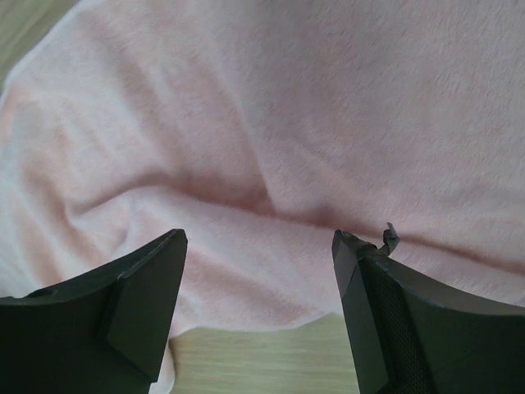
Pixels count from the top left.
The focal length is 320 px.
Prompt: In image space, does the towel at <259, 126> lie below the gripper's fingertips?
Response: No.

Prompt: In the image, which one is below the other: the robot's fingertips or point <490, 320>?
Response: Point <490, 320>.

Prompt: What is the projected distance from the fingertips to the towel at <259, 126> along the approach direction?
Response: About 2.7 inches.

